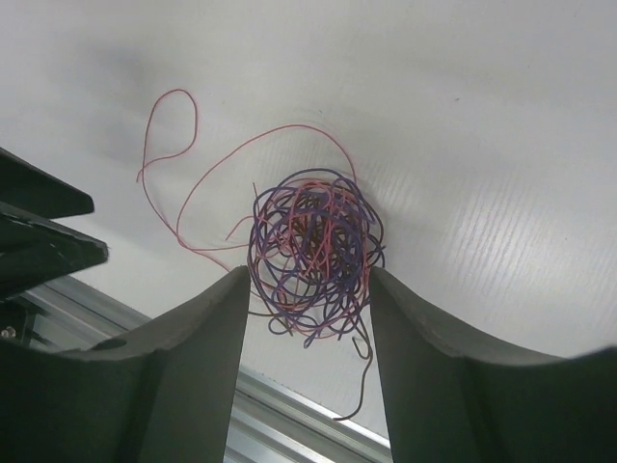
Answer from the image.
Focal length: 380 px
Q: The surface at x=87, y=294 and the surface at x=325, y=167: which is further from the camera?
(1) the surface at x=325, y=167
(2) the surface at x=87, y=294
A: (2) the surface at x=87, y=294
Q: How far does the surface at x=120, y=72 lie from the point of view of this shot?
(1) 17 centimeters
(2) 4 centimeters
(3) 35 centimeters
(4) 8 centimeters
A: (3) 35 centimeters
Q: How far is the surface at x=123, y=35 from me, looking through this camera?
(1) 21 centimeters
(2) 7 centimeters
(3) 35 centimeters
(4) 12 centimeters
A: (3) 35 centimeters
